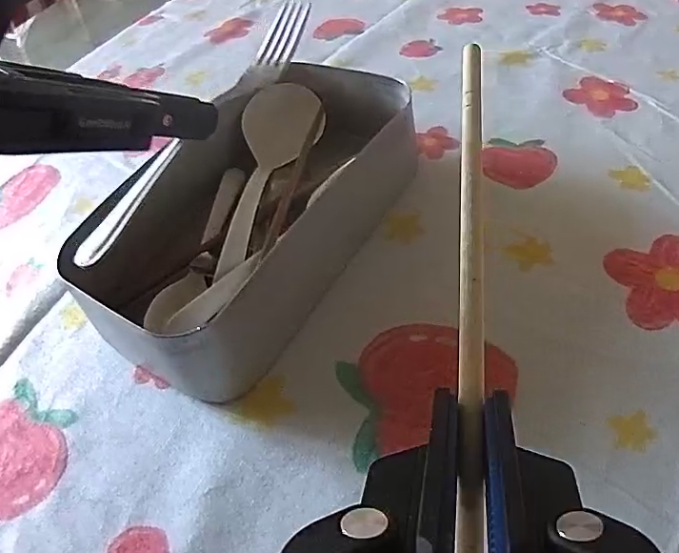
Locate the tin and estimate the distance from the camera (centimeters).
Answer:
(246, 342), 25.6 centimeters

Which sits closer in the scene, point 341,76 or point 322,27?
point 341,76

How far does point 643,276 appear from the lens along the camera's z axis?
27.3 cm

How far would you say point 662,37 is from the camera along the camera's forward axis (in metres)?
0.437

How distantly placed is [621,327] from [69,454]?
11.12 inches

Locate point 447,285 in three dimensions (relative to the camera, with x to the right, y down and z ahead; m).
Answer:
(0.054, 0.005, 0.294)

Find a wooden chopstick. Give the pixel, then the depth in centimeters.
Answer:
[471,233], 14.1 centimeters

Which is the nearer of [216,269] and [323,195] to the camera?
[323,195]

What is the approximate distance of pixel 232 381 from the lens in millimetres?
263

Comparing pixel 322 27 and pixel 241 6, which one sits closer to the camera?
pixel 322 27

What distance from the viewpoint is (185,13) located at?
64.4 cm

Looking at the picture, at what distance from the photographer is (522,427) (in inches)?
9.24

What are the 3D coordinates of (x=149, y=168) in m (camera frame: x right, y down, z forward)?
(-0.113, -0.061, 0.327)

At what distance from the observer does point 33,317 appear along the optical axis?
1.112 feet

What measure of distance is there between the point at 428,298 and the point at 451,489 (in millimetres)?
205

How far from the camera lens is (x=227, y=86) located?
0.484m

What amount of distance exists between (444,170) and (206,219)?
152 mm

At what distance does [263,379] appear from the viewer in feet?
0.911

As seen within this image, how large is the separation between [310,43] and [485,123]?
21.3 centimetres
